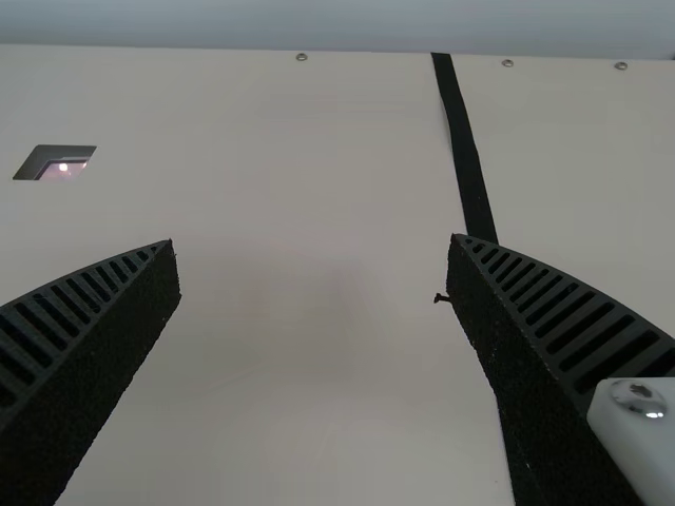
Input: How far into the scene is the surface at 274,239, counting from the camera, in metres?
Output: It's 0.344 metres away.
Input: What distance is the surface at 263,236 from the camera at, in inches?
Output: Around 13.6 inches.
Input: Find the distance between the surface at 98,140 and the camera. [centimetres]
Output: That's 42.3 centimetres.
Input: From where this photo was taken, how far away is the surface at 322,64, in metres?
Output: About 0.507 metres.
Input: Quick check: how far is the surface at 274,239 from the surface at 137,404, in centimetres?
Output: roughly 15.5 centimetres
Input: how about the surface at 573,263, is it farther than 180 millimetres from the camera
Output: yes
